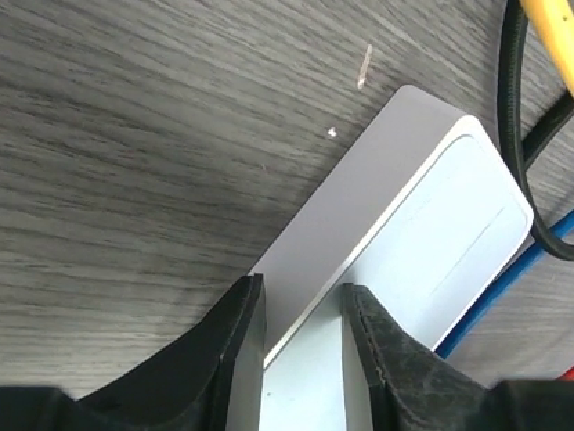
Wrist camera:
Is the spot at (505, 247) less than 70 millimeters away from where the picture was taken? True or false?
False.

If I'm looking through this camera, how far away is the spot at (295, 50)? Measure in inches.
5.2 inches.

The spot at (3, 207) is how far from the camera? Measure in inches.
4.5 inches.

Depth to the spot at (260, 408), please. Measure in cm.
15.3 centimeters.

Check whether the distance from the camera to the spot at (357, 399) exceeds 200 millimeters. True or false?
False.

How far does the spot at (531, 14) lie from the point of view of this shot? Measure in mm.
89 millimeters.

